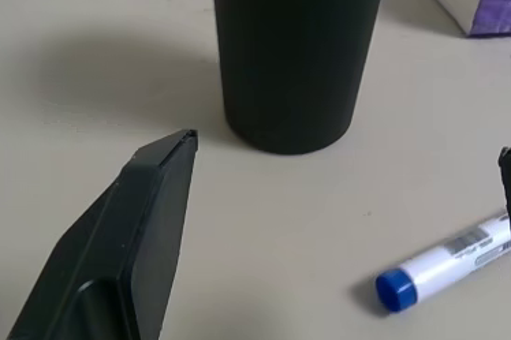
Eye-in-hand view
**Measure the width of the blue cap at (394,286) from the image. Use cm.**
That'd be about 1.2 cm.

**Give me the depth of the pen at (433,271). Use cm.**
17.9 cm from the camera.

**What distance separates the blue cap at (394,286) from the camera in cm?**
Its depth is about 17.3 cm.

